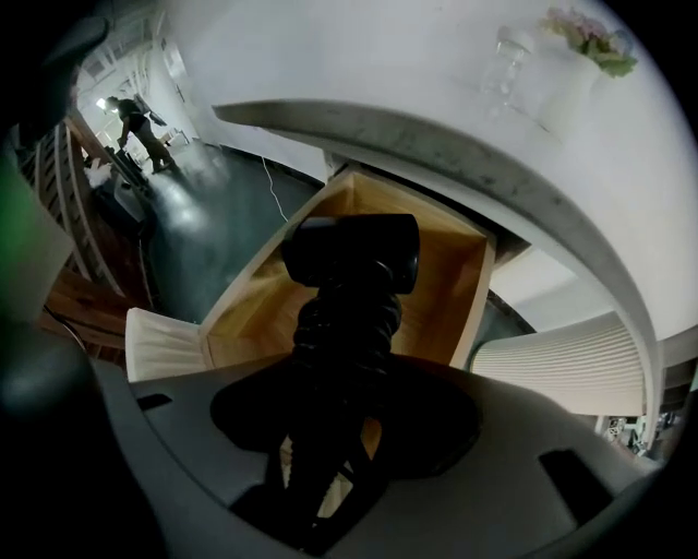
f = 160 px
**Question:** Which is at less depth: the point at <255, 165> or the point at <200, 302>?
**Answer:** point at <200, 302>

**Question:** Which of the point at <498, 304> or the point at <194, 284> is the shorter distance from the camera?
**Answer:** point at <498, 304>

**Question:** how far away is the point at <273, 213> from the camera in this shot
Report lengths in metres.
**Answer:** 1.037

